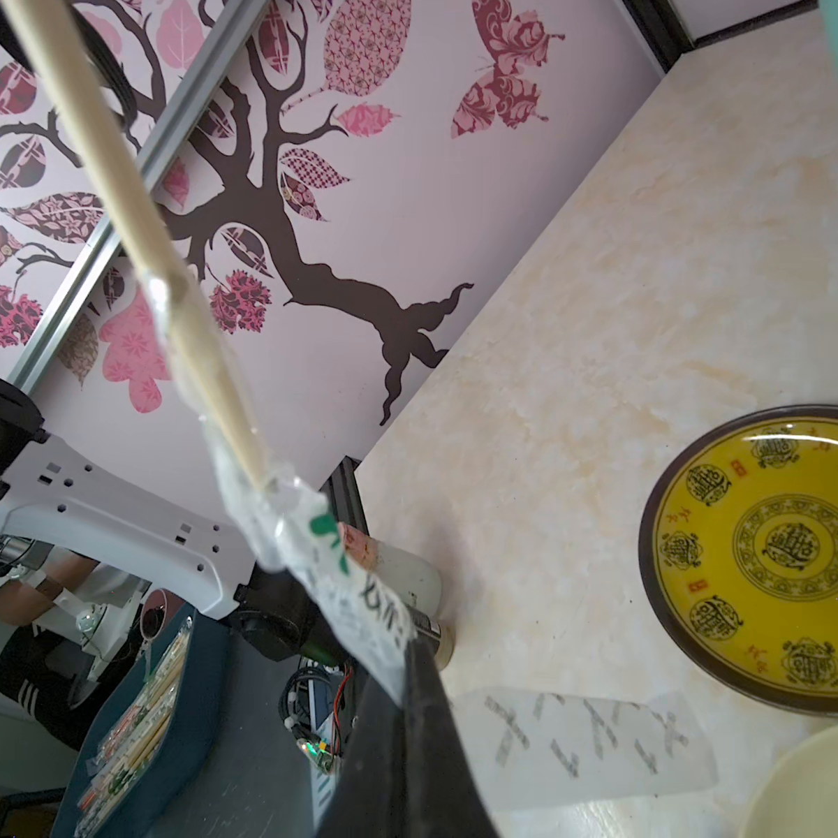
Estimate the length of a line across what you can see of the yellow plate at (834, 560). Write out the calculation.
Actual size ≈ 14.2 cm
Opposite edges: (830, 406), (830, 713)
Size in the image = 713 − 406 = 307 px
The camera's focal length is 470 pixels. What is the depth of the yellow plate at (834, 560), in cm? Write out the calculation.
Depth = focal length × actual size / size in the image = 470 × 14.2 / 307 = 21.7 cm
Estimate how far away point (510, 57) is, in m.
0.63
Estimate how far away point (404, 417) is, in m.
0.69
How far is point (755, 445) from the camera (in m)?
0.28
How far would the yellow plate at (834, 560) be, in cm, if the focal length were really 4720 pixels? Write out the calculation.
Depth = focal length × actual size / size in the image = 4720 × 14.2 / 307 = 218.3 cm
